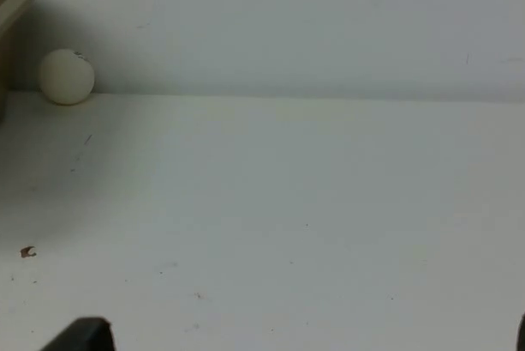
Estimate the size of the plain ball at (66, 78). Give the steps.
Physical size ≈ 4.1 cm
Edge pixels: (66, 49), (66, 105)
Size in the image = 105 − 49 = 56 px
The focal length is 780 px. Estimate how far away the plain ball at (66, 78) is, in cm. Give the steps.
Distance = focal length × physical size / size in the image = 780 × 4.1 / 56 = 57.1 cm
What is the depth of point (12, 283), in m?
0.402
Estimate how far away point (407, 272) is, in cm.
40.9
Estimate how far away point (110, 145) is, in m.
0.534
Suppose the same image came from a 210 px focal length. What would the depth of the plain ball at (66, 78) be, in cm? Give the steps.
Distance = focal length × physical size / size in the image = 210 × 4.1 / 56 = 15.4 cm
